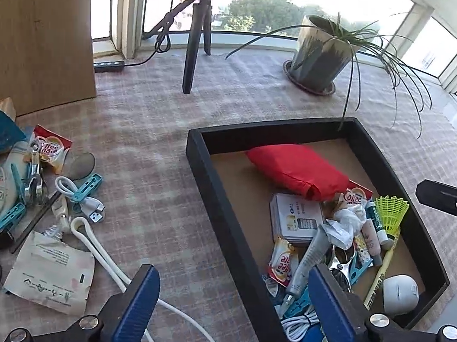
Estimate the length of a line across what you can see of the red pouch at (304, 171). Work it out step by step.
True span ~ 12.7 cm
Edges: (258, 147), (342, 192)
Apparent span = sqrt((342 - 258)**2 + (192 - 147)**2) = 95 px
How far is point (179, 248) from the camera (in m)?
0.296
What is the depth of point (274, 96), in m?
0.488
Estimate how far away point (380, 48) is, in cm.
43.5
